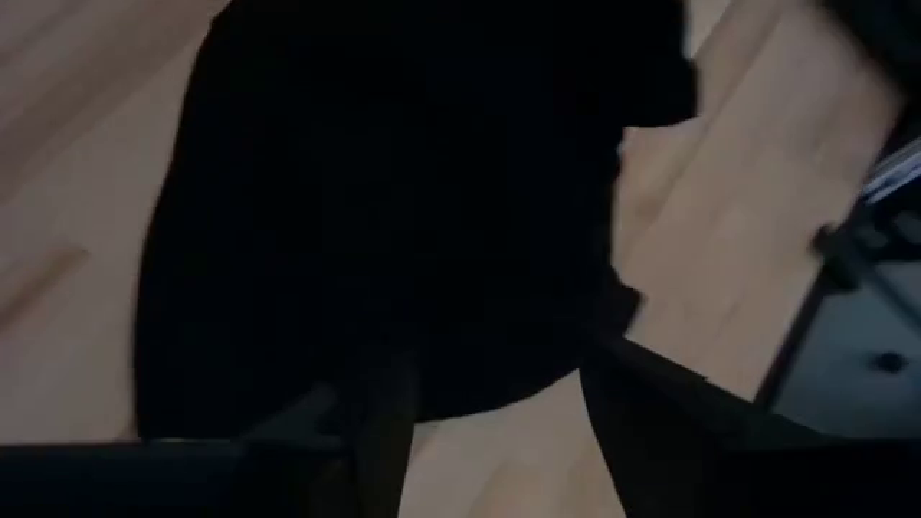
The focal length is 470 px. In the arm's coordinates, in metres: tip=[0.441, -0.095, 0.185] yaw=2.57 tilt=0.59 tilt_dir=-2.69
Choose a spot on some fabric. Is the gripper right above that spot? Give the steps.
Fabric: pixel (405, 203)
Where the gripper would land: (383, 336)
Gap right in the picture ≈ 0.010 m
Gap up in the picture ≈ 0.079 m
Picture right, in the arm's axes = (cos(yaw), sin(yaw)) = (cos(2.57), sin(2.57)) = (-0.841, 0.541)
Picture up, in the arm's axes = (-sin(yaw), cos(yaw)) = (-0.541, -0.841)
Move = gap right × picture right + gap up × picture up = 0.010 × (-0.841, 0.541) + 0.079 × (-0.541, -0.841) = (-0.051, -0.061) m
New position = tip + move = (0.441, -0.095) + (-0.051, -0.061) = (0.390, -0.156) m
Distance to move = √((-0.051)² + (-0.061)²) = 0.080 m
Lined up (within 0.02 m)? 0.080 ≥ 0.02, so no
